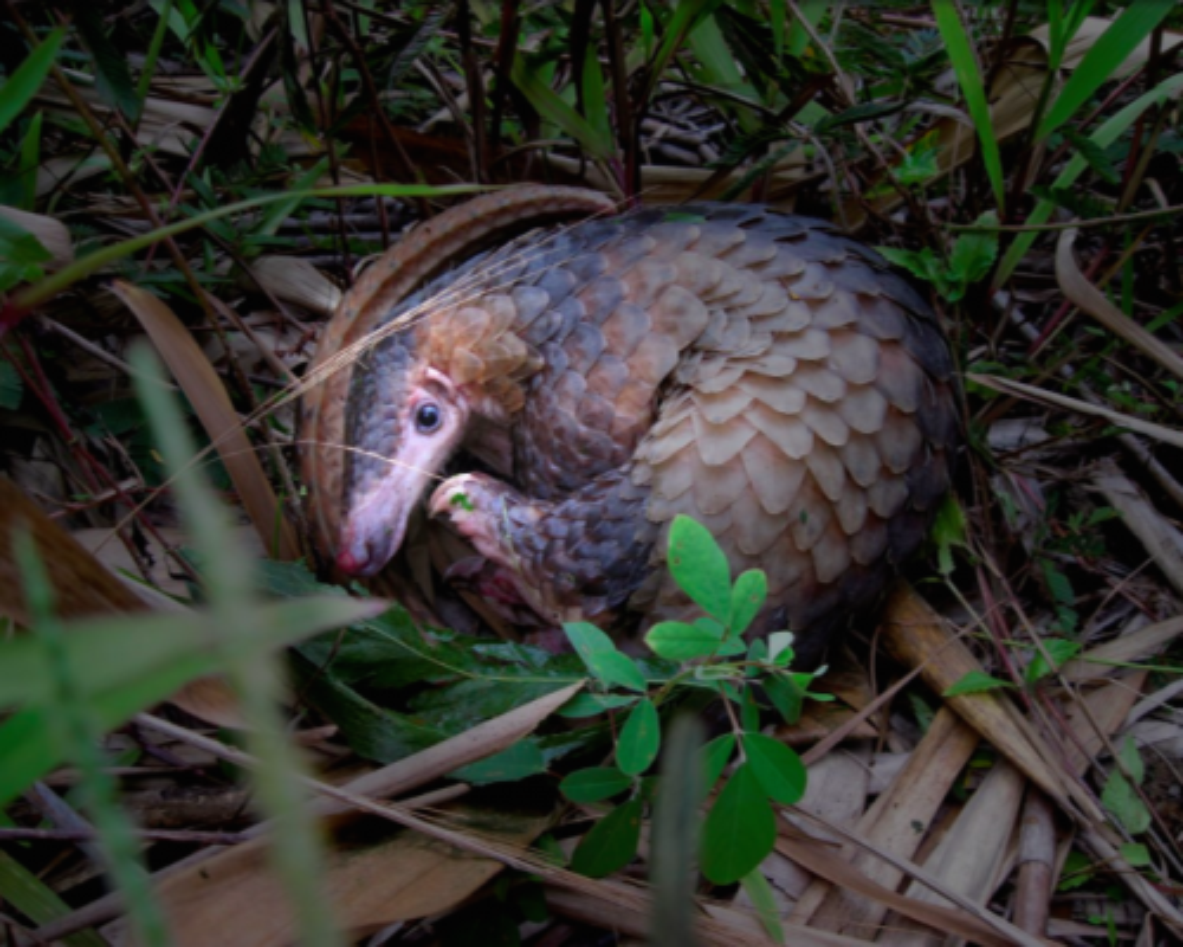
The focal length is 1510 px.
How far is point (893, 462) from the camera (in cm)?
93.6
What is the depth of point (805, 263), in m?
0.977
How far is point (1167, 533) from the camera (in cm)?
101.4
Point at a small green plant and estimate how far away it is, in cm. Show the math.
Position in the image: (713, 673)
Edges: (703, 872), (708, 531)
Apparent size = sqrt((708 - 703)**2 + (872 - 531)**2) = 341 px
Real size ~ 16.8 cm
Depth = focal length * real size / apparent size = 1510 * 16.8 / 341 = 74.4 cm
